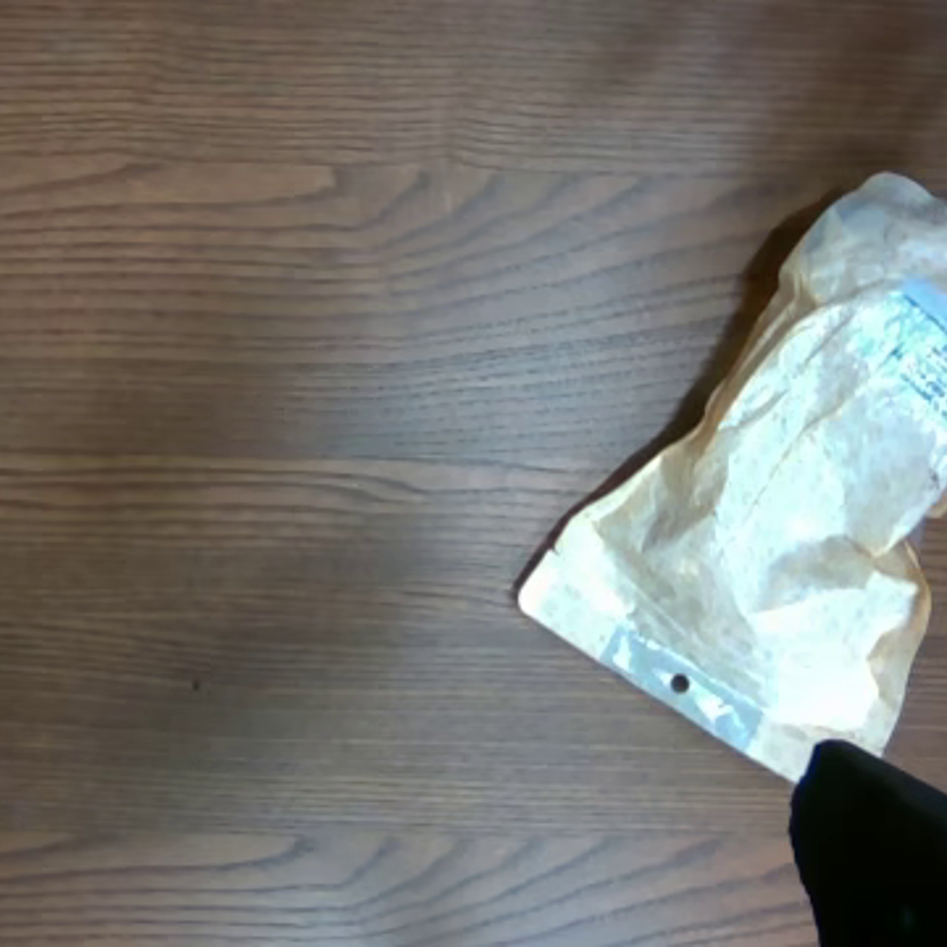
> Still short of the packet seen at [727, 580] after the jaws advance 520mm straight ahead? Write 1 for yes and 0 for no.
0
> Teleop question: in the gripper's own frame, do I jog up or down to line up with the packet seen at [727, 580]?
down
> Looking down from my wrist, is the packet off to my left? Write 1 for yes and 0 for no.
0
